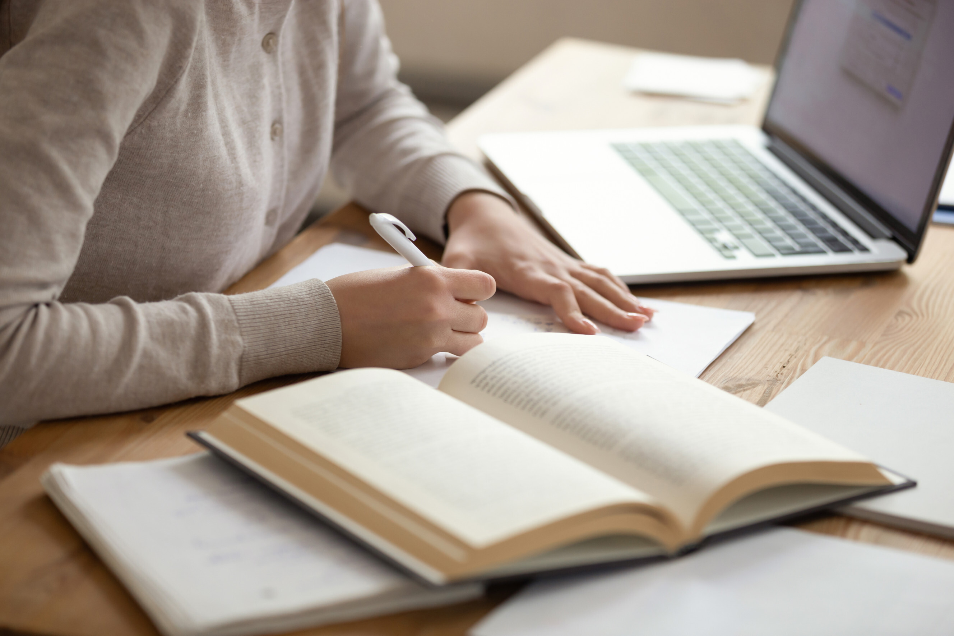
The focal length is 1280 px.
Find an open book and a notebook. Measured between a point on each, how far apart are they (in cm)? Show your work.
Open book: pixel (534, 459), depth ≈ 57.4 cm
Notebook: pixel (519, 315), depth ≈ 79.7 cm
Gap in the image plane ≈ 6.5 cm
Depth gap = 79.7 - 57.4 = 22.3 cm
Straight-line distance = sqrt(gap in the image plane^2 + depth gap^2) = sqrt(6.5^2 + 22.3^2) = 23.2 cm
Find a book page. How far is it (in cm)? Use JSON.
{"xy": [629, 416], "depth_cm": 61.3}
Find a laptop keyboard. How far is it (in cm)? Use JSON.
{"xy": [736, 199], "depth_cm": 93.7}
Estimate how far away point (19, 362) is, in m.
0.629
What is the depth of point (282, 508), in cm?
58.7
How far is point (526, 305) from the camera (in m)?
0.812
